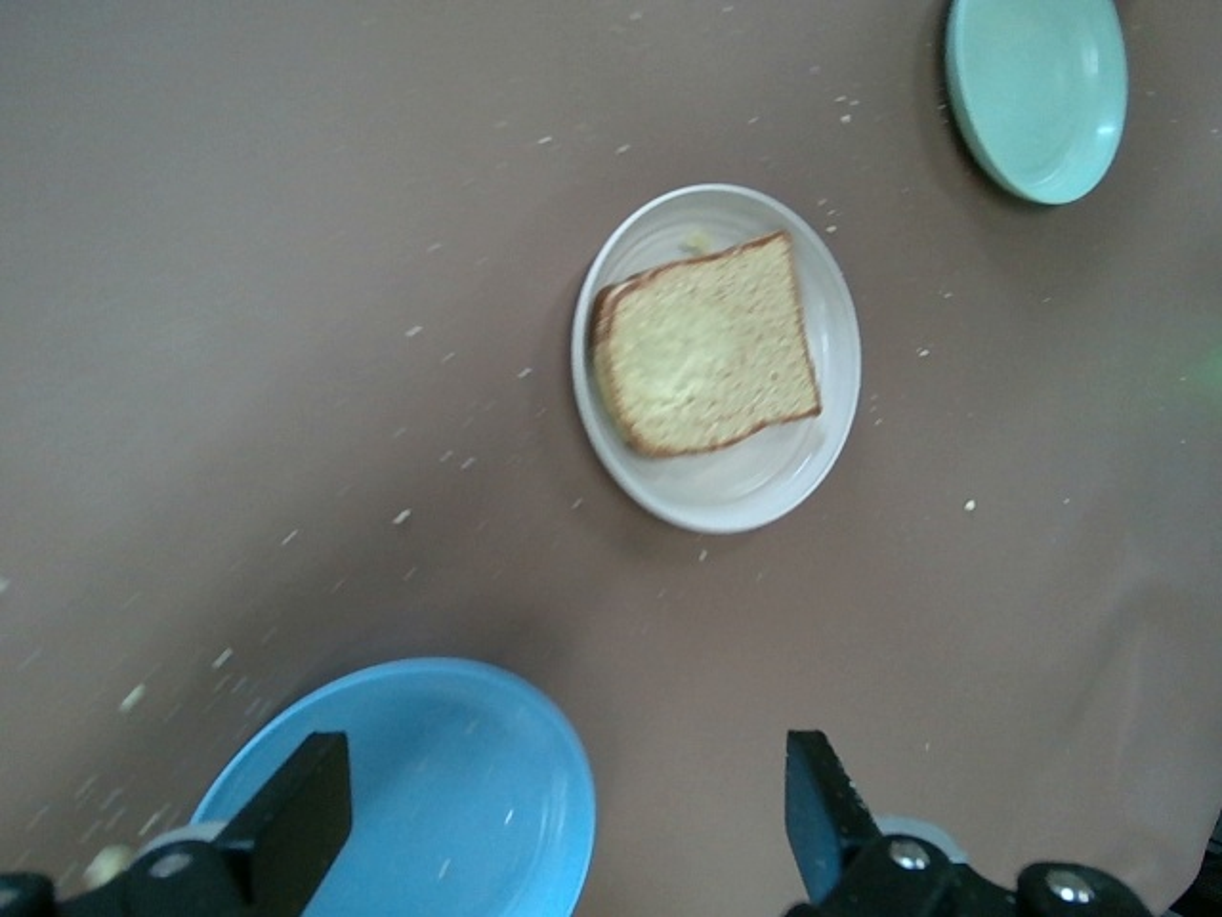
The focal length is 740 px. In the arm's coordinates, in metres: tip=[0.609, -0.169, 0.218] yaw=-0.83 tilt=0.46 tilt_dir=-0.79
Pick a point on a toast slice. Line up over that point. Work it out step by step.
Toast slice: pixel (697, 339)
Where the gripper would land: (392, 566)
Offset right in the image: about 0.170 m
Offset up in the image: about 0.114 m
Image right, in the arm's axes = (cos(yaw), sin(yaw)) = (cos(-0.83), sin(-0.83)) = (0.675, -0.738)
Image up, in the arm's axes = (-sin(yaw), cos(yaw)) = (0.738, 0.675)
Move = offset right * image right + offset up * image up = 0.170 * (0.675, -0.738) + 0.114 * (0.738, 0.675) = (0.199, -0.049) m
New position = tip + move = (0.609, -0.169) + (0.199, -0.049) = (0.808, -0.218) m
Length of the move = sqrt(0.199^2 + (-0.049)^2) = 0.205 m
Lined up already (within 0.02 m)? 0.205 >= 0.02, so no
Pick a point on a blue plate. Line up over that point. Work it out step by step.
Blue plate: pixel (472, 784)
Where the gripper would land: (392, 566)
Offset right in the image: about 0.034 m
Offset up in the image: about -0.117 m
Image right, in the arm's axes = (cos(yaw), sin(yaw)) = (cos(-0.83), sin(-0.83)) = (0.675, -0.738)
Image up, in the arm's axes = (-sin(yaw), cos(yaw)) = (0.738, 0.675)
Move = offset right * image right + offset up * image up = 0.034 * (0.675, -0.738) + (-0.117) * (0.738, 0.675) = (-0.063, -0.104) m
New position = tip + move = (0.609, -0.169) + (-0.063, -0.104) = (0.546, -0.273) m
Length of the move = sqrt((-0.063)^2 + (-0.104)^2) = 0.122 m
Lined up already (within 0.02 m)? 0.122 >= 0.02, so no
